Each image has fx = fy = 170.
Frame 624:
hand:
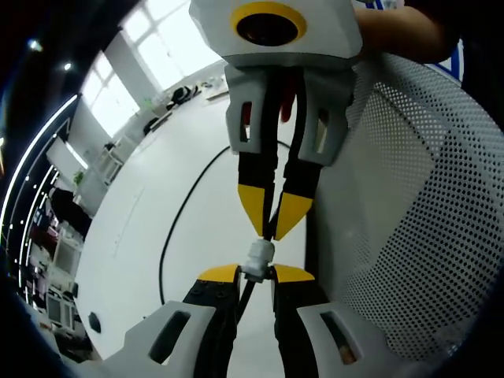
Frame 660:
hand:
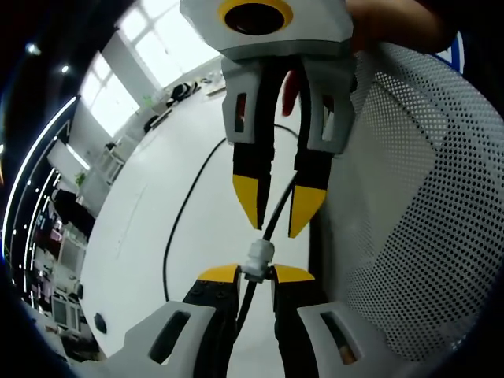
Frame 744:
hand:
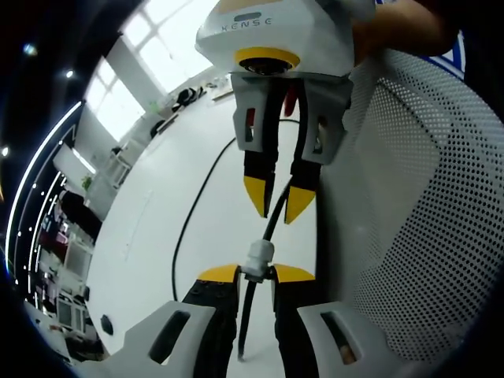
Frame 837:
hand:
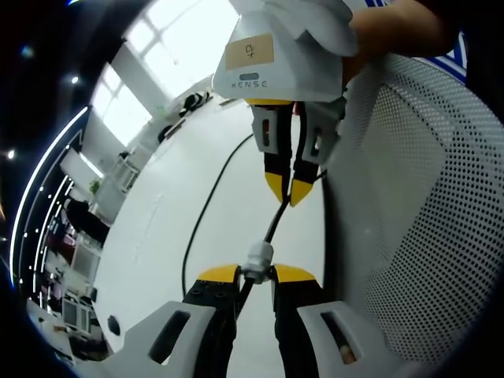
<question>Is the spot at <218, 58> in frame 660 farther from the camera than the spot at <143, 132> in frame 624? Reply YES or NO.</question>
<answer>YES</answer>
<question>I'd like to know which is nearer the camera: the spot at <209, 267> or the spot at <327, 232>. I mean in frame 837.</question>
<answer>the spot at <327, 232></answer>
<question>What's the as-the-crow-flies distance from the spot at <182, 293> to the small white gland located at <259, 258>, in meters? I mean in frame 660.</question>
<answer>0.239 m</answer>
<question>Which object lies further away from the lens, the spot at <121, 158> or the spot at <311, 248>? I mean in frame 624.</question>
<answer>the spot at <121, 158></answer>
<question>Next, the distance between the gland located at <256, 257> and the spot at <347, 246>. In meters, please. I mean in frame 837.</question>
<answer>0.168 m</answer>
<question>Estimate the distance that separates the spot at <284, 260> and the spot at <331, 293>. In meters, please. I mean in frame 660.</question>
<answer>0.083 m</answer>
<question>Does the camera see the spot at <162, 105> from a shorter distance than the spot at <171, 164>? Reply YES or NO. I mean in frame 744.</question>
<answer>NO</answer>
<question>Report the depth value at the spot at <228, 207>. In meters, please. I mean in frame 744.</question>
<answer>0.337 m</answer>
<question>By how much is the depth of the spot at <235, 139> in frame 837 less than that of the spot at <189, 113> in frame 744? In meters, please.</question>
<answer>0.460 m</answer>
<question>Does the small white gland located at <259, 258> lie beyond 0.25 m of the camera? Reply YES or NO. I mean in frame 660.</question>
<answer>NO</answer>
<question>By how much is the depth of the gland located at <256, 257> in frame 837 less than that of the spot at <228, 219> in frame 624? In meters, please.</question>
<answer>0.192 m</answer>
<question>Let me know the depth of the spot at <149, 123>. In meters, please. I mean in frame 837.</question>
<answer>2.560 m</answer>
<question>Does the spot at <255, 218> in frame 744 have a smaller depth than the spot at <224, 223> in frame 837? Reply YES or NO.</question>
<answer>YES</answer>
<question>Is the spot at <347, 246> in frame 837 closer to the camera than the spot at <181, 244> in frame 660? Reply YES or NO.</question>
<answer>YES</answer>
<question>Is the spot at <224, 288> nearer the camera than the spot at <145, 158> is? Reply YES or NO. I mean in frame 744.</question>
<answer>YES</answer>
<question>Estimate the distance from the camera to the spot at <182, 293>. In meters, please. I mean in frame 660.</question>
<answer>0.241 m</answer>
